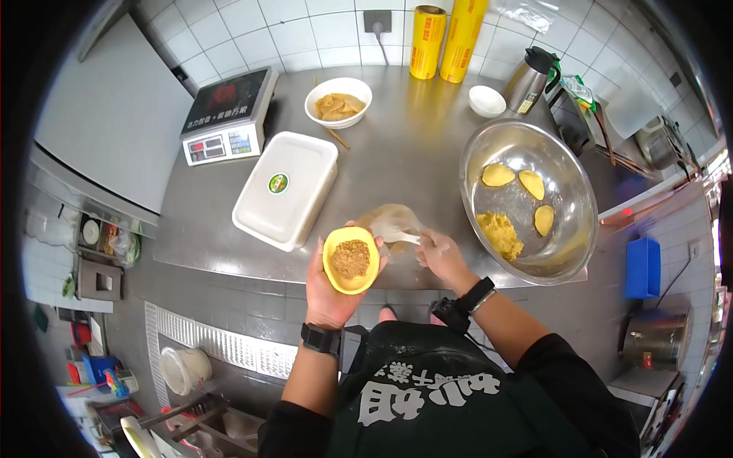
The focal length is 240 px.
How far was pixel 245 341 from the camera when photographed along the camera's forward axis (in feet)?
4.051

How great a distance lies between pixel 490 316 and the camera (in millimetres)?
307

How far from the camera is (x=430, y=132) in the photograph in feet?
2.466

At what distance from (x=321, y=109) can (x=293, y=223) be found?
14.18 inches

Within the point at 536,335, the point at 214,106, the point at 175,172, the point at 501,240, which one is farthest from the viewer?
the point at 175,172

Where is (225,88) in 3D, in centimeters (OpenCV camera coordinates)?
(-51.4, -48.3, 54.6)

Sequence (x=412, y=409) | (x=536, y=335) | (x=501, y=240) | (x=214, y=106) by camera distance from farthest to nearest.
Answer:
(x=214, y=106)
(x=501, y=240)
(x=536, y=335)
(x=412, y=409)

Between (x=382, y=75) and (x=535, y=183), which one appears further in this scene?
(x=382, y=75)

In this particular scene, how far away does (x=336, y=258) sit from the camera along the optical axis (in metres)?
0.330

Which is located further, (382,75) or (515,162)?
(382,75)

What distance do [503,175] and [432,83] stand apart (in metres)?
0.437

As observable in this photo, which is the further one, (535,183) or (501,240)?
(535,183)

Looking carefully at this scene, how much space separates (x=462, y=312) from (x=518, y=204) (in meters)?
0.398

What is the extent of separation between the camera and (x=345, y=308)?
318 mm

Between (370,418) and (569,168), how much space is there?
704 mm

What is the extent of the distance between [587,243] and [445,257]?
408mm

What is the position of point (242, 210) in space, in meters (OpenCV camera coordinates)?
(-0.321, -0.053, 0.484)

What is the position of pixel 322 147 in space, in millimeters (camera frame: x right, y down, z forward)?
(-135, -201, 511)

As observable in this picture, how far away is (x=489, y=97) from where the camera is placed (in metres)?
0.586

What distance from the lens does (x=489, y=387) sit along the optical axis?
0.639ft

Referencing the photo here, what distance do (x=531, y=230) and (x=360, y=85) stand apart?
62.6 cm

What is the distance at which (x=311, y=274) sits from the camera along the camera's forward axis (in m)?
0.310

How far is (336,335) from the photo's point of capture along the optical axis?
11.76 inches
